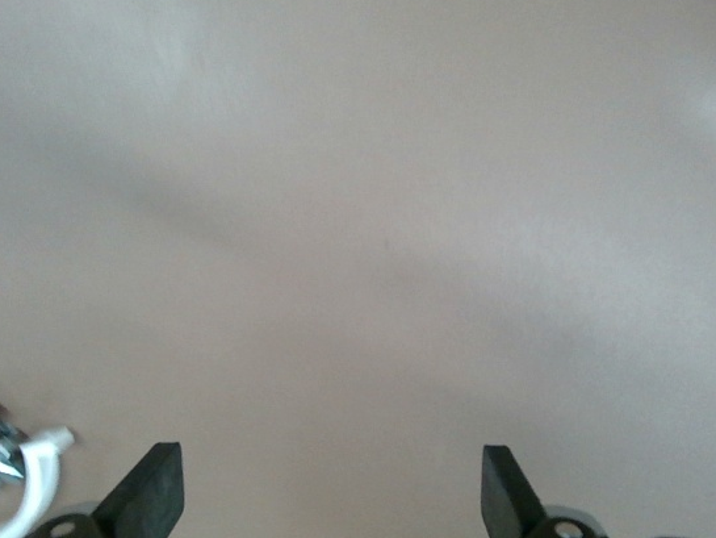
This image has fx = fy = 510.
Q1. which of pixel (251, 59) and pixel (559, 525) does the camera see from farther away
A1. Of pixel (251, 59) and pixel (559, 525), the more remote from the camera is pixel (251, 59).

Q2. I'm checking: pixel (696, 165) further than 230 mm from the camera? (yes/no)
A2. yes

Q3. I want to know how far pixel (559, 525) is from pixel (421, 61).
A3. A straight line from pixel (559, 525) to pixel (421, 61) would be 339 mm long.

Q4. Please tell me the depth of pixel (421, 61) as seen from the camera.
A4. Looking through the camera, pixel (421, 61) is about 374 mm away.

Q5. For this image, determine the depth of pixel (65, 165).
A5. From the lens, pixel (65, 165) is about 382 mm away.

Q6. How far into the scene is pixel (365, 136), counting from the camera?
A6. The camera is separated from pixel (365, 136) by 384 mm.

Q7. What's the camera depth reading for pixel (660, 74)?
A7. From the viewpoint of this photo, pixel (660, 74) is 381 mm away.

